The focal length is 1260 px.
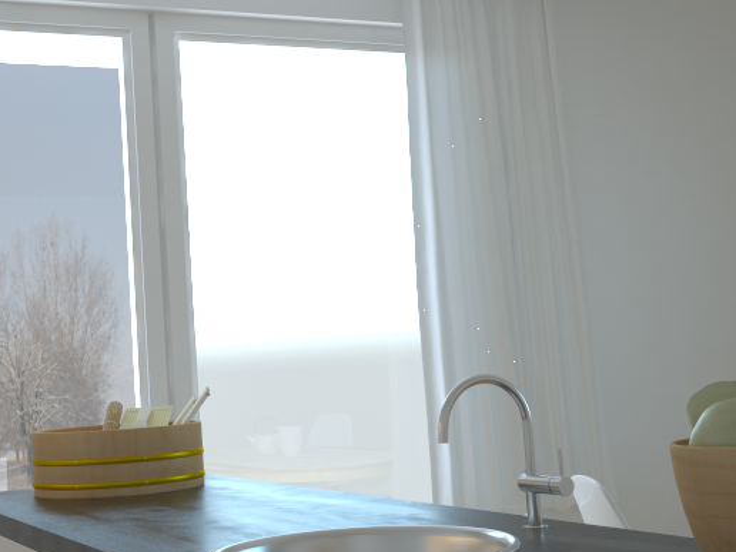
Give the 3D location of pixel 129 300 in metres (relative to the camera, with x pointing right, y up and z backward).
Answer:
(-0.81, -0.08, -4.24)

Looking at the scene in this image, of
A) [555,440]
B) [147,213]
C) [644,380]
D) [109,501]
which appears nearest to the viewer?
[109,501]

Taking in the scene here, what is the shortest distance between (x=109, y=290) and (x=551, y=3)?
2.10m

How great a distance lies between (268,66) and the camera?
180 inches

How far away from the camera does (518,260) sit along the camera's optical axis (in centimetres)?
479

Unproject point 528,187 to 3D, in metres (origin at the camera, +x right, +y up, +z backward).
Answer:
(0.61, 0.34, -4.85)

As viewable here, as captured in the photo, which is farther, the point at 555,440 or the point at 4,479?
the point at 555,440

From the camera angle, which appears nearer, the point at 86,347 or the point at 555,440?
the point at 86,347

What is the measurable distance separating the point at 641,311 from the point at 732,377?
53 cm

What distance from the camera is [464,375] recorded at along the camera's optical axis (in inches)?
182

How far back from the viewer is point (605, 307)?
5.07m

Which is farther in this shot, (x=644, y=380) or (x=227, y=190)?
(x=644, y=380)

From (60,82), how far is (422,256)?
1.44 meters

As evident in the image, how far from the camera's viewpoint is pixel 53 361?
410 centimetres

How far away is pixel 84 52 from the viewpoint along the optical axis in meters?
4.25

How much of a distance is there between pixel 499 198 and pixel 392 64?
2.15ft

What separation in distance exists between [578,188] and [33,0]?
2.24 m

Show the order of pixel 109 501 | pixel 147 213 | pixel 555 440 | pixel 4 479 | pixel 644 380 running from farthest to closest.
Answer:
pixel 644 380
pixel 555 440
pixel 147 213
pixel 4 479
pixel 109 501

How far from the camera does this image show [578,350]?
4.91 meters

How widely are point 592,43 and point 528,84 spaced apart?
429 millimetres

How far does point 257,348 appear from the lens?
175 inches

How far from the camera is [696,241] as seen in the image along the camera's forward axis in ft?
17.5

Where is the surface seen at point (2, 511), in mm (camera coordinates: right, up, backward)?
(-710, -457, -2418)
